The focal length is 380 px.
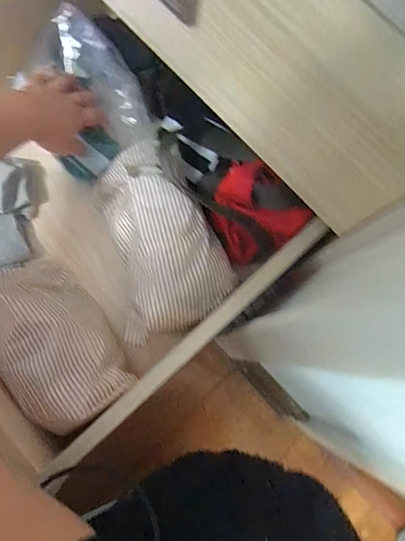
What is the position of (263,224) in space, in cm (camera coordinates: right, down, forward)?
(7.6, -6.0, 51.6)

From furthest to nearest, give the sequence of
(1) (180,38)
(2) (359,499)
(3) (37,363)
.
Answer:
(2) (359,499) → (3) (37,363) → (1) (180,38)

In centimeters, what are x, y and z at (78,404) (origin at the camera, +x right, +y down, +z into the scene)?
(-13.9, 14.7, 40.1)

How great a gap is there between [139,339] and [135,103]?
0.316 metres

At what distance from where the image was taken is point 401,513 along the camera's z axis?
62.1cm

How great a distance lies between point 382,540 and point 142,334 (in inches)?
20.04

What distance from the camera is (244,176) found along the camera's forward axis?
486mm

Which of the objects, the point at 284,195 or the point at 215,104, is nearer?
the point at 215,104

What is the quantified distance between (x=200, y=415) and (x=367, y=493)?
0.952 feet

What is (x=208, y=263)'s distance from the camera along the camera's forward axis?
467mm

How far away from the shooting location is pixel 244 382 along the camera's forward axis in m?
0.632

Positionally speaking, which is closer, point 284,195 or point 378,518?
point 284,195

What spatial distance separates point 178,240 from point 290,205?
0.490 feet

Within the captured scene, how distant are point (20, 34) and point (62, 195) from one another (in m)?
0.223

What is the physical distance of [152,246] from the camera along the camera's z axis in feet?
1.498

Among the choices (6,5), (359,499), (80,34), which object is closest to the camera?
(6,5)

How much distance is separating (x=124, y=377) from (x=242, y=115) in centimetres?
30.5

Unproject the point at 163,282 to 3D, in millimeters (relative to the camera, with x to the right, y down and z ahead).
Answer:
(-50, 15, 452)

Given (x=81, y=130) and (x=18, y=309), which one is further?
(x=81, y=130)

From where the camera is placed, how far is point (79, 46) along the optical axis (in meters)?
0.527

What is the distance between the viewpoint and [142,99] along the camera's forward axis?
0.520 meters

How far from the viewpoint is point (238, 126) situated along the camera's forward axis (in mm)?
367

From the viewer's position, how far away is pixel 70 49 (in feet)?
1.728
